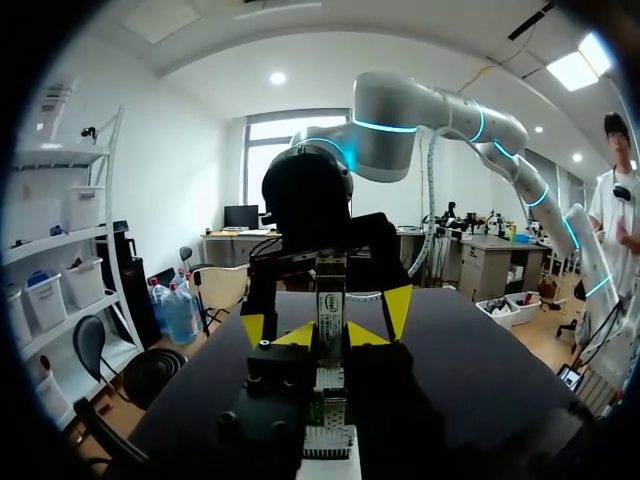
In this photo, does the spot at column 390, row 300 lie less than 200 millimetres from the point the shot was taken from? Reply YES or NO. YES
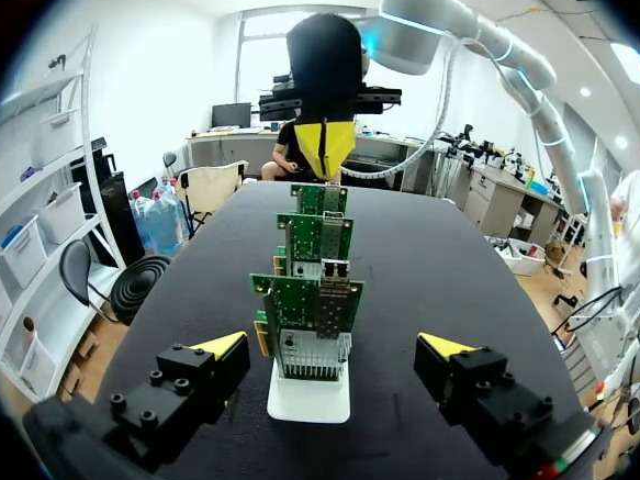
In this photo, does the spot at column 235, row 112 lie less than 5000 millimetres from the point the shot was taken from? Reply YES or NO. YES
